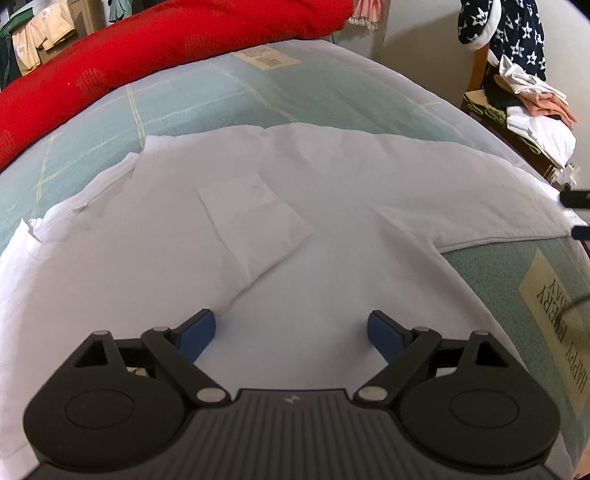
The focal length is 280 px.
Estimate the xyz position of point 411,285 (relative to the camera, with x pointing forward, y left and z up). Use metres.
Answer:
(0.169, -0.079, -0.023)

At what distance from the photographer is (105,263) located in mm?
167

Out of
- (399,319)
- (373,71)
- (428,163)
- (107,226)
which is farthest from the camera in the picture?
(373,71)

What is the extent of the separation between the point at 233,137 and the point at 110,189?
0.127m

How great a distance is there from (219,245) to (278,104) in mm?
217

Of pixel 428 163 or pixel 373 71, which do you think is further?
pixel 373 71

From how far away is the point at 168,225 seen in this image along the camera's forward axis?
0.608 feet

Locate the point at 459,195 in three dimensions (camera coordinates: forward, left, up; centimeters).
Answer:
(22.4, -15.9, 5.2)

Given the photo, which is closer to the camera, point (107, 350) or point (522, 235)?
point (107, 350)

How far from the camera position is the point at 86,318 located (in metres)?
0.143

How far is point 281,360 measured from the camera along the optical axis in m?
0.141

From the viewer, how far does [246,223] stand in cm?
18.9

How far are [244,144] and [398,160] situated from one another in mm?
147

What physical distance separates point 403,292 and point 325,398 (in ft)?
0.405

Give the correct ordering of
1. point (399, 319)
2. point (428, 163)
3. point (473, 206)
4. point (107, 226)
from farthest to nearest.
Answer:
point (428, 163), point (473, 206), point (107, 226), point (399, 319)

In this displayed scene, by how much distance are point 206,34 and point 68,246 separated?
444 mm

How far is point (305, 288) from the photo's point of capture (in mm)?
165

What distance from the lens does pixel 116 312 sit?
0.485ft

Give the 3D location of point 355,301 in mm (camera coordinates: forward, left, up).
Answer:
(161, -38, -31)

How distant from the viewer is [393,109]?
1.024 feet

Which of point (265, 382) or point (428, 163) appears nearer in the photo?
point (265, 382)

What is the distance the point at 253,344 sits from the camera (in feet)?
0.474

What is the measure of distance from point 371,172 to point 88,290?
24.7cm
